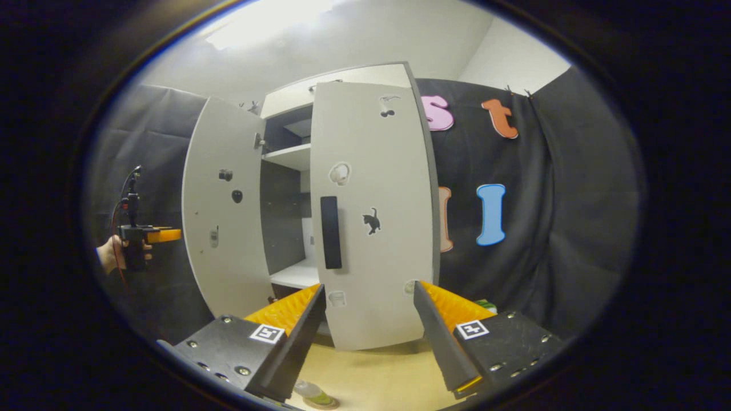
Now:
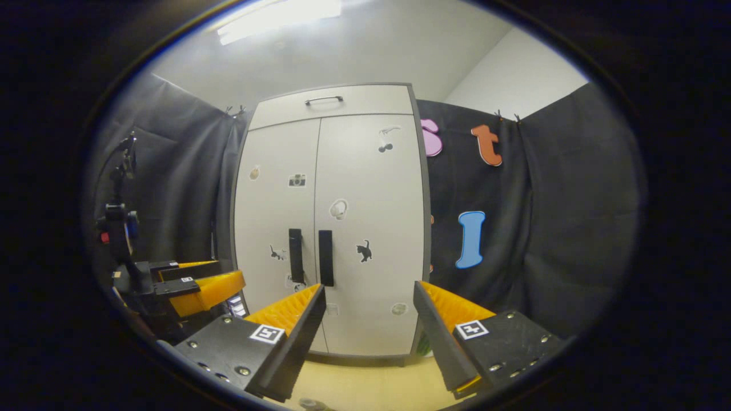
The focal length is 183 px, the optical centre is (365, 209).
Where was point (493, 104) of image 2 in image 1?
[503, 80]
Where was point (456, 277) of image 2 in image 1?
[478, 255]
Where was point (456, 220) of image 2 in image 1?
[474, 193]
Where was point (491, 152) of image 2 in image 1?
[506, 125]
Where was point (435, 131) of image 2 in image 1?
[444, 106]
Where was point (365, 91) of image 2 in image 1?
[363, 71]
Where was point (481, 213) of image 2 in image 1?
[500, 186]
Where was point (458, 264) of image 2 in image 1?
[479, 240]
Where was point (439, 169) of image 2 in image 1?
[452, 142]
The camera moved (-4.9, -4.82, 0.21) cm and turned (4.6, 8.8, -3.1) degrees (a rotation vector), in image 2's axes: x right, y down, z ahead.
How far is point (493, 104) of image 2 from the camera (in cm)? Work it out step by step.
Match in image 1: (503, 80)
Lens distortion: too large to triangulate
Depth ≈ 100.8 cm
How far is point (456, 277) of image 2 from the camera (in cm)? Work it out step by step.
Match in image 1: (478, 255)
Lens distortion: too large to triangulate
Depth ≈ 76.6 cm
